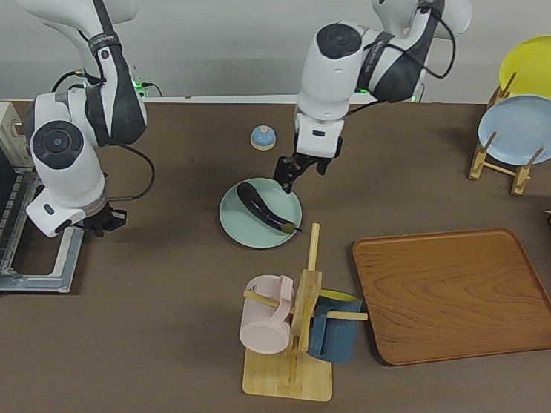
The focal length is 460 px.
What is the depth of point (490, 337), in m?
0.88
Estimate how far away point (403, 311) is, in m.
0.90
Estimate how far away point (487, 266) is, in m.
0.97
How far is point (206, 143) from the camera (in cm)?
116.5
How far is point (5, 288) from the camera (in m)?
0.89
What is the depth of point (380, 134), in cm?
118.8
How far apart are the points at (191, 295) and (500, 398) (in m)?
0.60
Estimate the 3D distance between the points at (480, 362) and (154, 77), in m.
1.59
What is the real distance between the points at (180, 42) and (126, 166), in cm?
87.7
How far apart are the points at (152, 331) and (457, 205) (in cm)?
73.5
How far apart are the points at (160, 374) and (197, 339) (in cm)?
9.0
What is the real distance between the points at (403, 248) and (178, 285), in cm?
48.6
